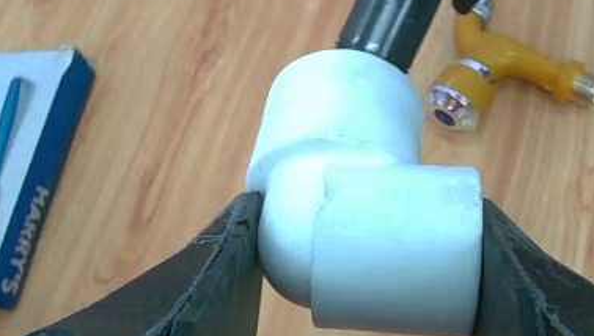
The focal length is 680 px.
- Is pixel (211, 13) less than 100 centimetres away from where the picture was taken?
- Yes.
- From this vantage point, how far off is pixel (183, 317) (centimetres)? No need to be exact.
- 9 centimetres.
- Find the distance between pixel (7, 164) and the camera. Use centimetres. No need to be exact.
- 50 centimetres.
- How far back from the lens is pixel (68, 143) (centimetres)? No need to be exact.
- 53 centimetres.
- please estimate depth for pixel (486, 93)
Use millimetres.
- 404 millimetres.
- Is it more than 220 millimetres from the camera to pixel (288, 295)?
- No.
